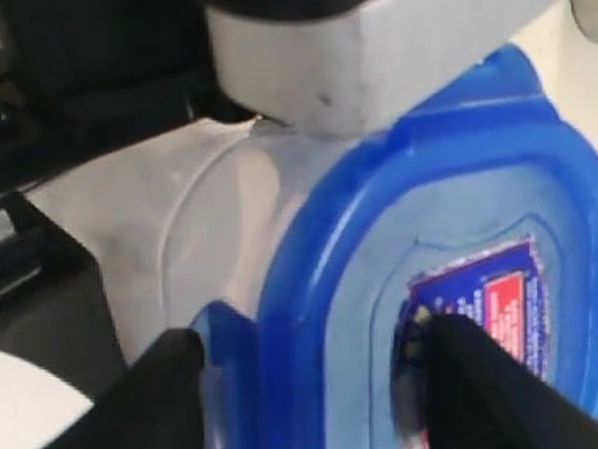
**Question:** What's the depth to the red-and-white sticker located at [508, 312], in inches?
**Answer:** 5.1 inches

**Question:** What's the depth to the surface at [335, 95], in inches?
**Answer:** 2.8 inches

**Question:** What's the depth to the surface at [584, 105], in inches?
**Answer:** 16.3 inches

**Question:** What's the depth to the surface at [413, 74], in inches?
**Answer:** 3.0 inches

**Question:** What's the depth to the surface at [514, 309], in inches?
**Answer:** 5.2 inches

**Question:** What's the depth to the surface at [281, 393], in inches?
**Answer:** 4.1 inches

